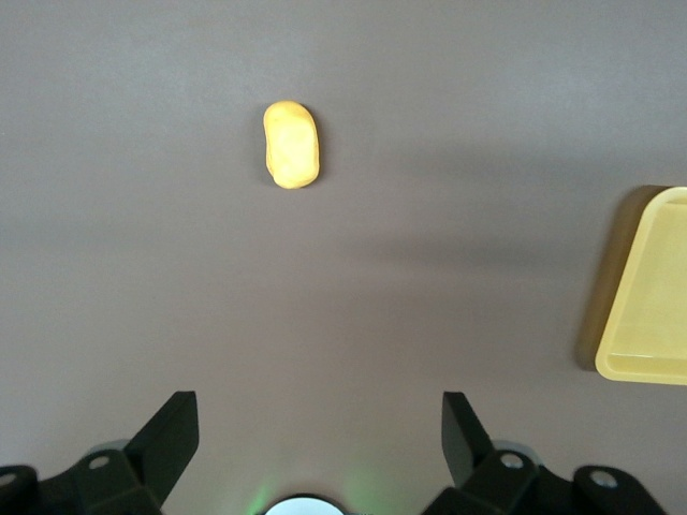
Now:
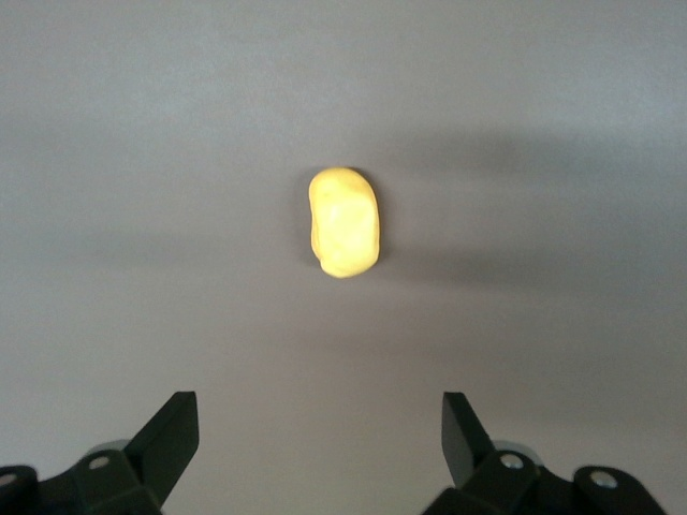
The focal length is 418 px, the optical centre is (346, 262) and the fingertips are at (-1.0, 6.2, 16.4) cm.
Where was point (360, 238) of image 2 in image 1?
[303, 154]
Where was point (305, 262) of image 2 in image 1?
[262, 181]
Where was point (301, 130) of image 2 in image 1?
[255, 72]
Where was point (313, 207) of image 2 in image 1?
[267, 130]
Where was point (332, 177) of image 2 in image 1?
[281, 106]
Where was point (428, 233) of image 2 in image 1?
[358, 157]
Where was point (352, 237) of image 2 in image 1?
[297, 153]
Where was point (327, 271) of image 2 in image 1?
[279, 184]
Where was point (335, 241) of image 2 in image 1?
[284, 156]
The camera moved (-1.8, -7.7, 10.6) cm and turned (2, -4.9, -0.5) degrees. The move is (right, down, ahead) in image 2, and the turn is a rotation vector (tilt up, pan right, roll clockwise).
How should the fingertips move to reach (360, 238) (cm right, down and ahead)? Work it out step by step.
Same point in image 1: (303, 154)
Lens distortion: small
Without the rotation = (303, 154) rotated by (-2, 4.9, 0.5) degrees = (340, 170)
Shift in y = 170 - 238 = -68 px
Pixels from centre = 170 - 262 = -92 px
Depth = (focal length × move down - pixels from centre × move ahead) / shift = (418 × (-7.7) - (-92) × 10.6) / (-68) = (-3218.6 - (-975.2)) / (-68) = -2243.4 / (-68) = 33.0 cm
Right of the camera = (x - centre x) × depth / focal length = (360 - 346) × 33.0 / 418 = 1.1 cm
Down from the camera = (y - centre y) × depth / focal length = (238 - 262) × 33.0 / 418 = -1.9 cm
Offset = (right, down, depth) - fingertips = (1.1, -1.9, 33.0) - (-1.0, 6.2, 16.4) = (2.1, -8.1, 16.6) cm
Between the fingers? no
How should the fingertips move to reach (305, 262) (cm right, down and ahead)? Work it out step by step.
Same point in image 1: (262, 181)
Lens distortion: small
Without the rotation = (262, 181) rotated by (-2, 4.9, 0.5) degrees = (300, 196)
Shift in y = 196 - 262 = -66 px
Pixels from centre = 196 - 262 = -66 px
Depth = (focal length × move down - pixels from centre × move ahead) / shift = (418 × (-7.7) - (-66) × 10.6) / (-66) = (-3218.6 - (-699.6)) / (-66) = -2519 / (-66) = 38.2 cm
Right of the camera = (x - centre x) × depth / focal length = (305 - 346) × 38.2 / 418 = -3.7 cm
Down from the camera = (y - centre y) × depth / focal length = (262 - 262) × 38.2 / 418 = 0.0 cm
Offset = (right, down, depth) - fingertips = (-3.7, 0.0, 38.2) - (-1.0, 6.2, 16.4) = (-2.7, -6.2, 21.8) cm
Between the fingers? no
